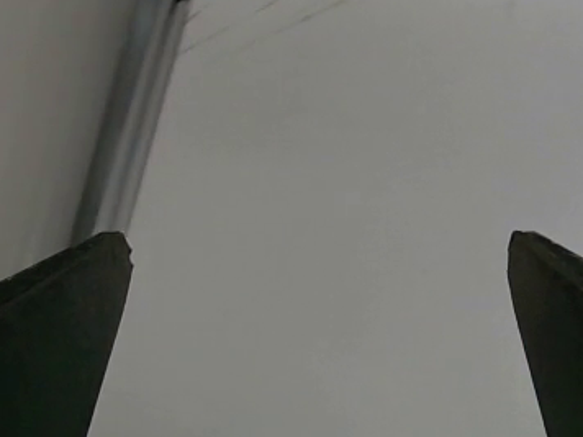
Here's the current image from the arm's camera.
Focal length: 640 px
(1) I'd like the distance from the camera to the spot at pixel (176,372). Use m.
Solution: About 0.508 m.
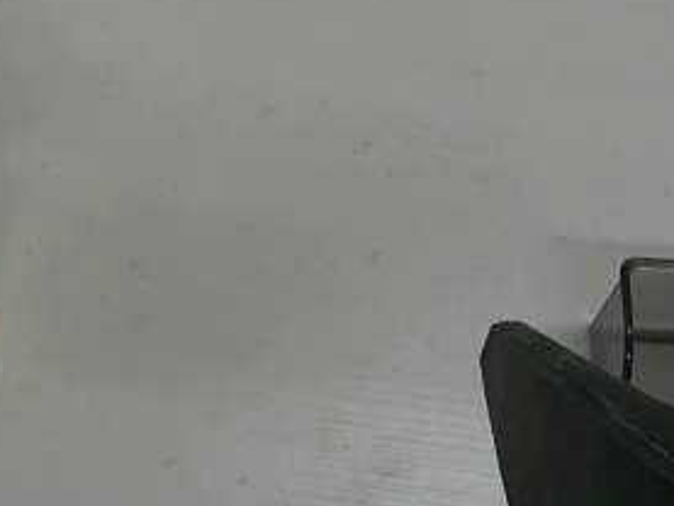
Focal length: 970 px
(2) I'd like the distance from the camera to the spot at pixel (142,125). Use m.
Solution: About 0.469 m.
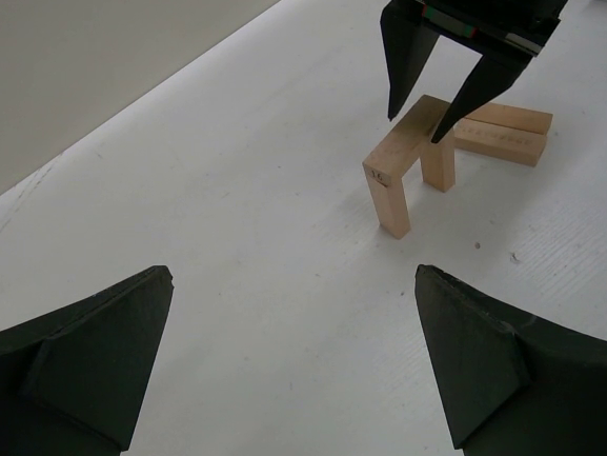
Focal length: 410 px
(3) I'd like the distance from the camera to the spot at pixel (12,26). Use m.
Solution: About 0.470 m.
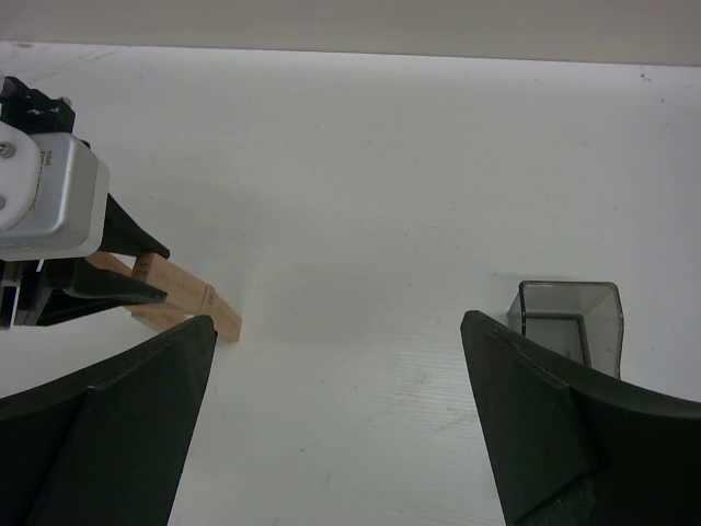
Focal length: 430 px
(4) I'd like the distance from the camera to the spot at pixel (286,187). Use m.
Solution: About 0.516 m.
